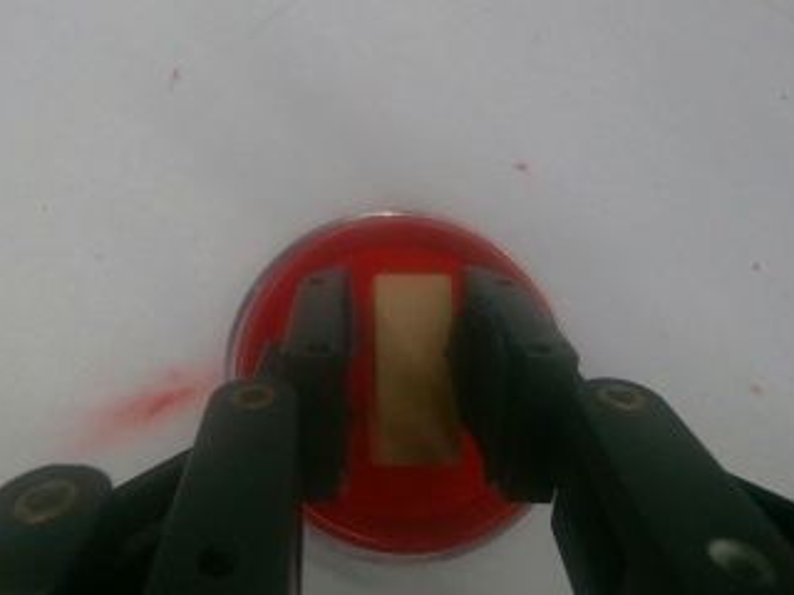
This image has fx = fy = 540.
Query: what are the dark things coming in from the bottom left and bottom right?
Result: those are the two fingers of the gripper.
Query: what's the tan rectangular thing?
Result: looks like a small wooden block
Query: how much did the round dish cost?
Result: can't tell from the photo
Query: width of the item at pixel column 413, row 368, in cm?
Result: 1.3
